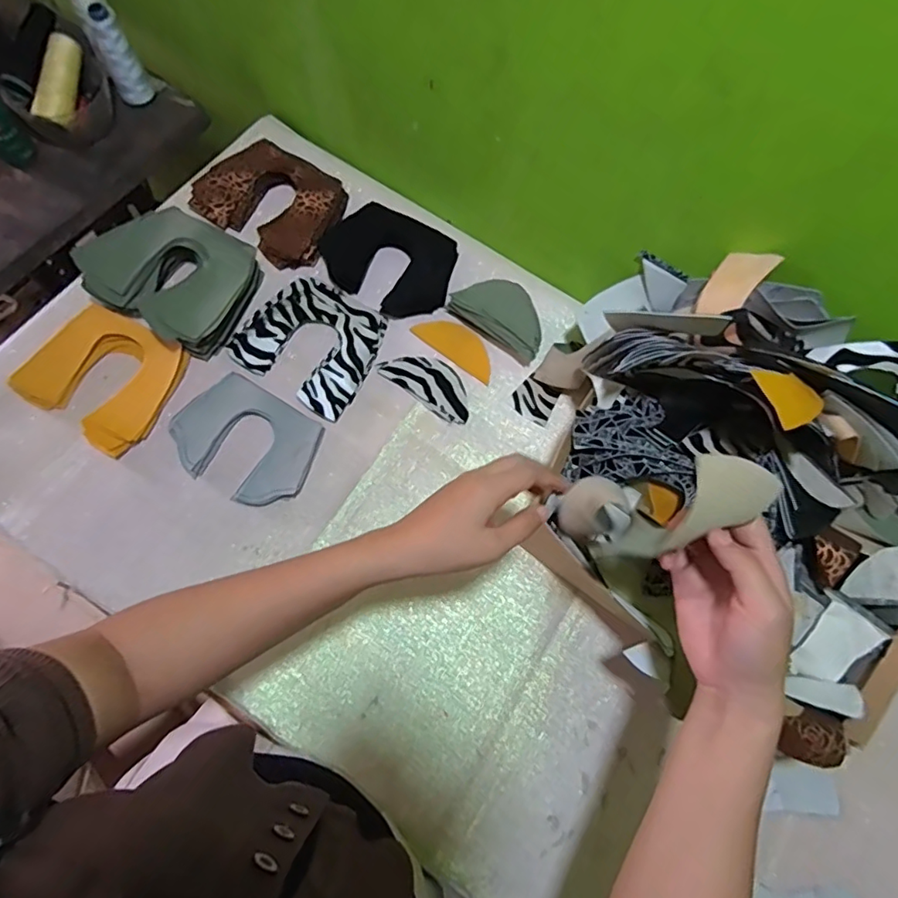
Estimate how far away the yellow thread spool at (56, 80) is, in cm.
70.1
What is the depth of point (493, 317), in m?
0.65
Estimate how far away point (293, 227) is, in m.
0.69
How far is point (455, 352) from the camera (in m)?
0.67
